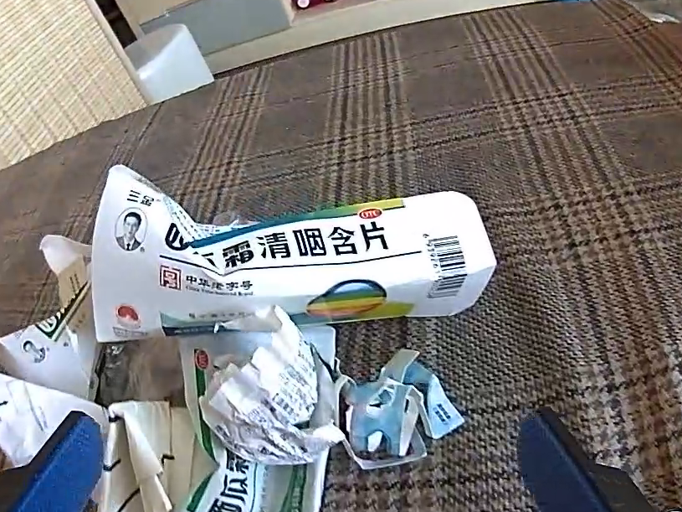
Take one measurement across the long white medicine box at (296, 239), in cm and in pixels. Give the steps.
Real span ≈ 16.0 cm
Edges: (92, 254), (484, 227)
Span in the image = sqrt((484 - 92)^2 + (254 - 227)^2) = 393 px
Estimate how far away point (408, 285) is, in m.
0.199
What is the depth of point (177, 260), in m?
0.182
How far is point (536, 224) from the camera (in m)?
0.244
